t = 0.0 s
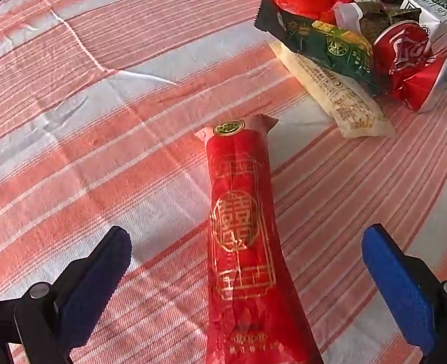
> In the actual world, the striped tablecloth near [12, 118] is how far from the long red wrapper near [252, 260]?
Straight line: 6.4 inches.
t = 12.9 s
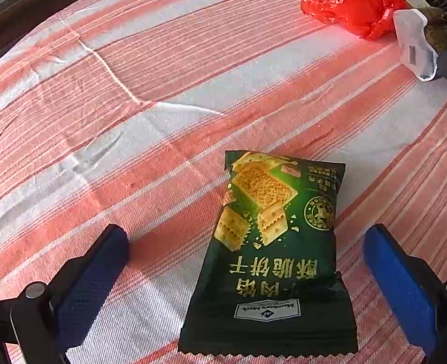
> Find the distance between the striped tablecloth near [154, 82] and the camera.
About 6.4 inches.
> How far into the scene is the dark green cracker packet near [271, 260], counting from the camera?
About 3.7 inches.
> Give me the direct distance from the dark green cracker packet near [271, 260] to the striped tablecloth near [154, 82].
4.9 inches
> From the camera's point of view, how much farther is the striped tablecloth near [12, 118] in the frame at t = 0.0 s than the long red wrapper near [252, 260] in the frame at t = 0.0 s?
1.9 inches, approximately.
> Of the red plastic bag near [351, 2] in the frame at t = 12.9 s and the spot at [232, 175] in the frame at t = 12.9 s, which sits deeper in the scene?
The red plastic bag near [351, 2] in the frame at t = 12.9 s, it's more distant.
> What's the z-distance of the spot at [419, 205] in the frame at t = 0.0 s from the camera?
It's 5.8 inches away.
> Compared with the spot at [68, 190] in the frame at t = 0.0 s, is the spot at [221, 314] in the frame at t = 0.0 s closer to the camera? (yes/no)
Yes.
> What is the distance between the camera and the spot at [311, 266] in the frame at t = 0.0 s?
Roughly 5.1 inches from the viewpoint.
